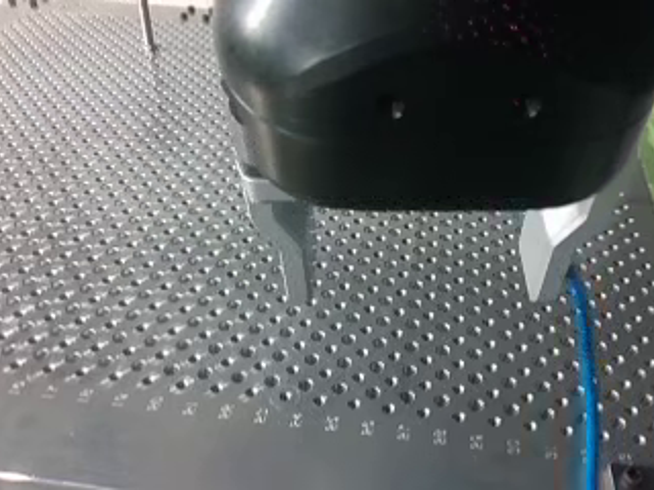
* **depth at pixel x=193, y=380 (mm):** 366
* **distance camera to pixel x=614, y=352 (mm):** 382
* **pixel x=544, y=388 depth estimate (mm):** 364
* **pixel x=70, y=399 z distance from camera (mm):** 357
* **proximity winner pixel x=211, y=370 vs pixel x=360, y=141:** pixel x=360, y=141
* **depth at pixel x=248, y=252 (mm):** 461
